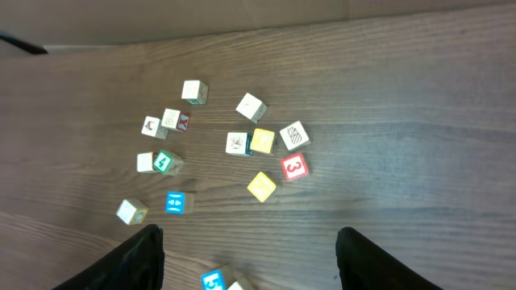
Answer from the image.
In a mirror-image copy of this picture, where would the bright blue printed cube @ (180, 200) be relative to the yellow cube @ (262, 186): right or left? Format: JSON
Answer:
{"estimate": "right"}
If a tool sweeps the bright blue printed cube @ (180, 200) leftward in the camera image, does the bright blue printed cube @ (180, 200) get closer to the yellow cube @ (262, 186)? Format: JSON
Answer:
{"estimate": "no"}
